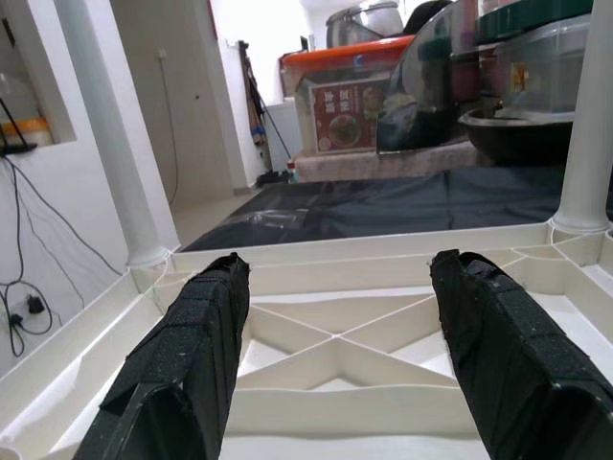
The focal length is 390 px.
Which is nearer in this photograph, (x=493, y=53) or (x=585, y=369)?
(x=585, y=369)

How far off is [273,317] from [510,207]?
42.5 centimetres

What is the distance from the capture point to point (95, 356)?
1.048 ft

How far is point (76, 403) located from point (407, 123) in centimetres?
98.7

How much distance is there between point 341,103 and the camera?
3.596ft

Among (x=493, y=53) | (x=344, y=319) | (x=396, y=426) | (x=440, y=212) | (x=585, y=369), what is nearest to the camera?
(x=585, y=369)

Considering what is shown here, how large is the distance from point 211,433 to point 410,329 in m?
0.245

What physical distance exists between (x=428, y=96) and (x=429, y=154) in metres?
0.162

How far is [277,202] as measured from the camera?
0.745 m

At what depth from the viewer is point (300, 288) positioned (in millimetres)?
401

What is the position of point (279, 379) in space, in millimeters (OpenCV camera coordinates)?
(-20, 103, 259)

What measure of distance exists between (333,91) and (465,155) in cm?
40.0

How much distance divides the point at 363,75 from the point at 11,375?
3.263ft

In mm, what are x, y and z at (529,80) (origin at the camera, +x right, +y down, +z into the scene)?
(420, -278, 738)

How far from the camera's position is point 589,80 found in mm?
350

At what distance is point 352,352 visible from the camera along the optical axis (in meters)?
0.267

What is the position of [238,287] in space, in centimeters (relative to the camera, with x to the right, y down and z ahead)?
(-1.7, 1.5, 9.4)

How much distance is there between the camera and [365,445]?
21.7 cm

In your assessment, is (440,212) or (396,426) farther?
(440,212)

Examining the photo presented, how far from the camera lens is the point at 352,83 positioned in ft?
3.502

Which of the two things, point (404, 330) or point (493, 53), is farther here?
point (493, 53)

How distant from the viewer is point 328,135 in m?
1.145

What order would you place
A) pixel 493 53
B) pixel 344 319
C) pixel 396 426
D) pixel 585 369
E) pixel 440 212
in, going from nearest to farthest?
pixel 585 369
pixel 396 426
pixel 344 319
pixel 440 212
pixel 493 53
